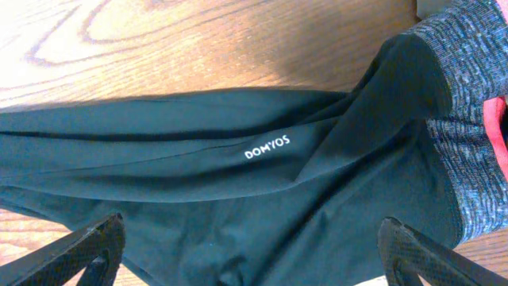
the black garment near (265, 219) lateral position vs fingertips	right by 0.012 meters
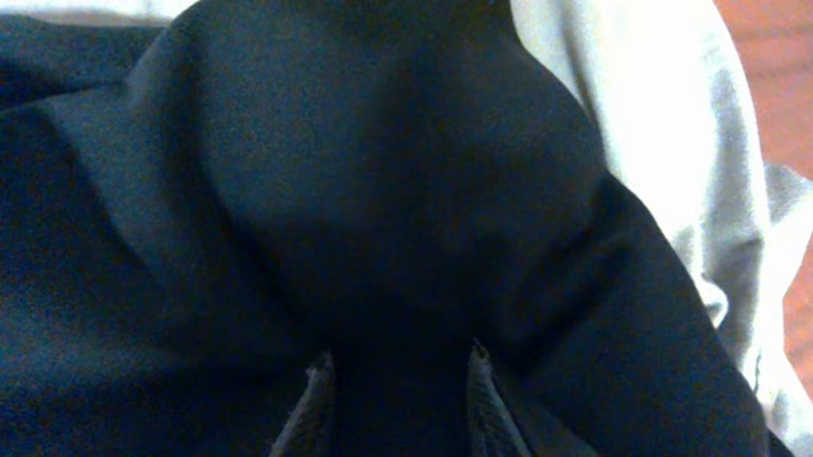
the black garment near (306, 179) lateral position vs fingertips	left by 0.025 meters
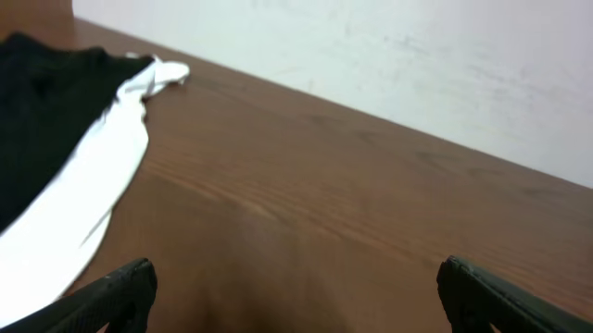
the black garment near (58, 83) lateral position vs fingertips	left by 0.289 meters
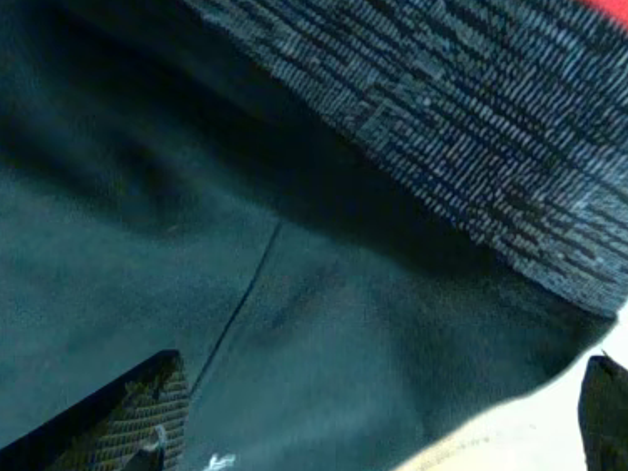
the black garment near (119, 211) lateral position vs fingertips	left by 0.061 meters
